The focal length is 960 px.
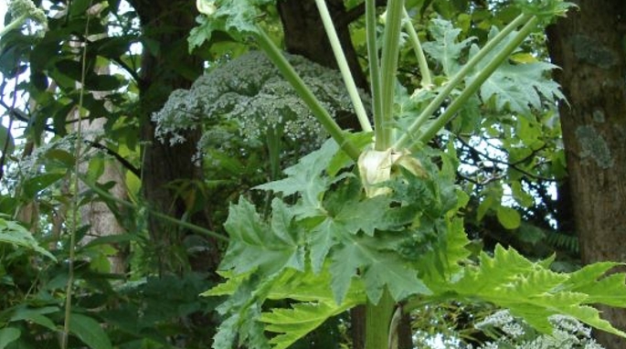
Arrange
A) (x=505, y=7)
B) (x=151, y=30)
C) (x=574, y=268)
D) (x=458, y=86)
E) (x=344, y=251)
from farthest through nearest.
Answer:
1. (x=574, y=268)
2. (x=505, y=7)
3. (x=151, y=30)
4. (x=458, y=86)
5. (x=344, y=251)

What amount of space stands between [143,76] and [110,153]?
25cm

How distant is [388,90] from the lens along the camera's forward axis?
1059 mm

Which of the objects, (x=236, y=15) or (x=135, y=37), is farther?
(x=135, y=37)

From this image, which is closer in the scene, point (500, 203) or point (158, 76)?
point (158, 76)

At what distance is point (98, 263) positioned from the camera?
92.5 inches

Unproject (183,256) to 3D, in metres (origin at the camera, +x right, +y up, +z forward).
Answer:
(-0.28, -0.18, 2.10)

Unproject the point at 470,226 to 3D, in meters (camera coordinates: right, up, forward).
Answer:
(0.70, -0.23, 4.26)

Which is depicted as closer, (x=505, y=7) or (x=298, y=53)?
(x=298, y=53)

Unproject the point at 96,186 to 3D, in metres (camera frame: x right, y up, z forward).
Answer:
(-0.49, -0.03, 2.15)

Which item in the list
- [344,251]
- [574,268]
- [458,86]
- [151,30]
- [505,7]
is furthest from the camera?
[574,268]

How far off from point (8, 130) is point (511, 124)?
148 cm

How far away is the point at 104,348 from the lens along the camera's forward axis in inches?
64.7

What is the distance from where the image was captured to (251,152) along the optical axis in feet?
8.01

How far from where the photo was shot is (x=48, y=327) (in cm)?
162

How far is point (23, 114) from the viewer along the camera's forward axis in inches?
106

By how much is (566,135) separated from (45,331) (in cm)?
123

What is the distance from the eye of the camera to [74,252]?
187 cm

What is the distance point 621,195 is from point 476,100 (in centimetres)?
91

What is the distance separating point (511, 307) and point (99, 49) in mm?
1548

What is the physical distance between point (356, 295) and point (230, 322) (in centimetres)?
16

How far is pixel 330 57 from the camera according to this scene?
91.0 inches

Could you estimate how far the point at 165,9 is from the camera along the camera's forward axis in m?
2.61
